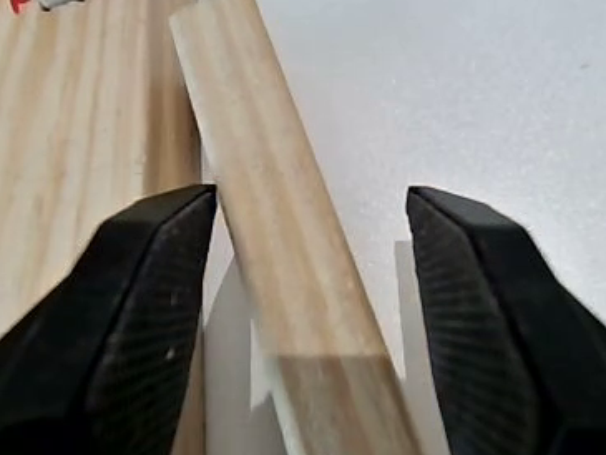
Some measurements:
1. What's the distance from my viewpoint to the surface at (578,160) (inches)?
4.6 in
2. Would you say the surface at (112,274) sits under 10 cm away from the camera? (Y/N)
Y
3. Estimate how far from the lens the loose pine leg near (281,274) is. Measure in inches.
3.7 in
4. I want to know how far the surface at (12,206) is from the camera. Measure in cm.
11.5 cm
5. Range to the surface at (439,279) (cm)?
8.8 cm
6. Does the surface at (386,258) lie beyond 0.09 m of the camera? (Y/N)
Y
